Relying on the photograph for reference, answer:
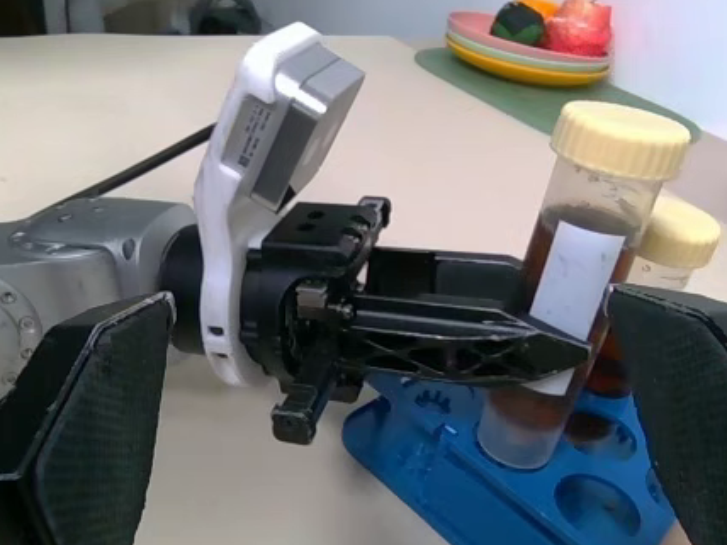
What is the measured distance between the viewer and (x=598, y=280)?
203 mm

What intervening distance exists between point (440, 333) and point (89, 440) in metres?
0.143

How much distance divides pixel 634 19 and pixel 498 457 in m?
0.739

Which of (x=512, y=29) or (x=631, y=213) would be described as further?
(x=512, y=29)

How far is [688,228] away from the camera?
245 mm

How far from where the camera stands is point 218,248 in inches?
7.71

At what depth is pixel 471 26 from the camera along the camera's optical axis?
2.797ft

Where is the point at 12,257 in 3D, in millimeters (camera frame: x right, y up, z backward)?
(-109, 5, -206)

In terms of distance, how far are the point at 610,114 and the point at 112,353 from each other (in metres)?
0.171

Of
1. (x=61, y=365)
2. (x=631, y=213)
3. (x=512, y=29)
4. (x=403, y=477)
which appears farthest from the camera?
(x=512, y=29)

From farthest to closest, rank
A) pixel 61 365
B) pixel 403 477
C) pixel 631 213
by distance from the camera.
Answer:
pixel 403 477
pixel 631 213
pixel 61 365

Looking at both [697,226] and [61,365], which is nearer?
[61,365]

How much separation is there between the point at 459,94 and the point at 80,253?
600 millimetres

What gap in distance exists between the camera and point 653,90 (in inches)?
32.25

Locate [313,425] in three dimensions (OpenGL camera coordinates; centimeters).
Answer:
(-1.4, -4.3, -19.0)

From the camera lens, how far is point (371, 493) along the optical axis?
26.7cm

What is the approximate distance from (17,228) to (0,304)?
0.105 ft

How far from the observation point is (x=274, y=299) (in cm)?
20.4

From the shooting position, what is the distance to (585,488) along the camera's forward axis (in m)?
0.236

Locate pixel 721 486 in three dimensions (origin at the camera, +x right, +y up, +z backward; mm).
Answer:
(40, -24, -75)

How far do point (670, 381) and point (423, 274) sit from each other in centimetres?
16.8

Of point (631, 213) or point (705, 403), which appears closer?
point (705, 403)

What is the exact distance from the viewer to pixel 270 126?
18.0 cm
